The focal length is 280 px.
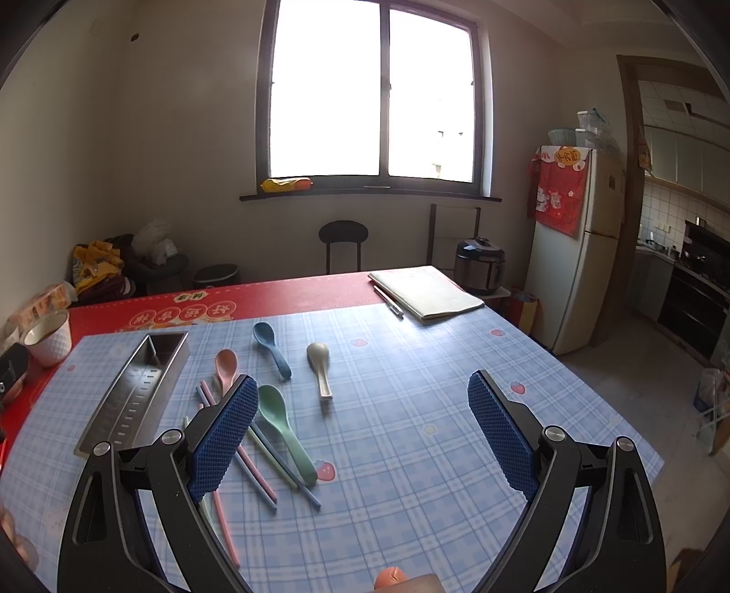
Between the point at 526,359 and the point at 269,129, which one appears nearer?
the point at 526,359

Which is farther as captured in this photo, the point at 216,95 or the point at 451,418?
the point at 216,95

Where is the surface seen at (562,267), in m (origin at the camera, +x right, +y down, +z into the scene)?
(1.260, -0.224, 1.420)

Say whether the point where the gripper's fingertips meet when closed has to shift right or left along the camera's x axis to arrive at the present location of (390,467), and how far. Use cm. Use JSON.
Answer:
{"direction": "right", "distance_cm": 3.1}

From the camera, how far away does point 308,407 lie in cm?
34.2

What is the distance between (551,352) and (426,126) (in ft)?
5.505

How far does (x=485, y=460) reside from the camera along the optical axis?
0.258 m

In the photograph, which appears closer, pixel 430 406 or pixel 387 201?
pixel 430 406

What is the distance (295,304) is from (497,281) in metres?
1.152

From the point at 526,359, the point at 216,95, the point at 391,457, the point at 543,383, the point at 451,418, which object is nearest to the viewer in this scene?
the point at 391,457

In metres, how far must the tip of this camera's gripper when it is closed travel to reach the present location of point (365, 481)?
0.184

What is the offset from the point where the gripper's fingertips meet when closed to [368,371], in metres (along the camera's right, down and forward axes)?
(0.011, 0.064, 0.281)

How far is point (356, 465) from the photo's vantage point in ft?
0.869

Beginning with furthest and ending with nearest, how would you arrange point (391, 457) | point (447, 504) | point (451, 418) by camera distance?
point (451, 418) > point (391, 457) > point (447, 504)

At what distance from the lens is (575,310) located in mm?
1392

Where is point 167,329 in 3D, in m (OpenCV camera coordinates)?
(-0.410, 0.055, 0.500)

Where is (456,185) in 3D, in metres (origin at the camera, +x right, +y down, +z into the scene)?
(0.625, -0.764, 1.633)

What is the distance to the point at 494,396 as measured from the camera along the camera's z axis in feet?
0.289

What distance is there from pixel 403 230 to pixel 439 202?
28.7 cm

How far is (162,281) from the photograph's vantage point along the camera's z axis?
3.726 ft

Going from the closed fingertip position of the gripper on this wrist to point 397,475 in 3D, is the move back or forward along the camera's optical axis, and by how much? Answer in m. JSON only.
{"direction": "forward", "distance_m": 0.122}

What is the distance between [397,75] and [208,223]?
138.4cm

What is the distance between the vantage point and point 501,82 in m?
1.259

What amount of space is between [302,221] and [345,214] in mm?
226

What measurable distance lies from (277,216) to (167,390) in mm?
1157

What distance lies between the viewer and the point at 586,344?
163.7 cm

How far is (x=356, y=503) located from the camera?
0.222 meters
